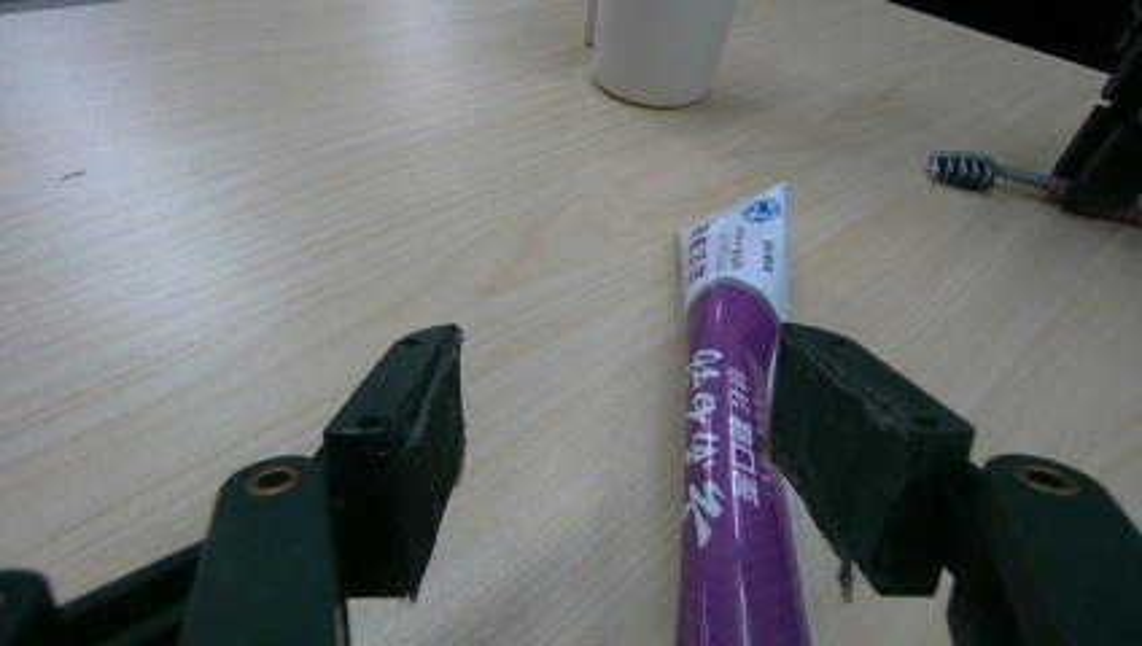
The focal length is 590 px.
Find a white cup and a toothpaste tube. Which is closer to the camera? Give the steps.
White cup: at (661, 36), depth ≈ 29.3 cm
Toothpaste tube: at (744, 601), depth ≈ 11.0 cm
Depths: 11.0 < 29.3
Closer to the camera: toothpaste tube
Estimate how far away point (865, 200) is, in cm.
27.5
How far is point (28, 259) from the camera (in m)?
0.193
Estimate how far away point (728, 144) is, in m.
0.300
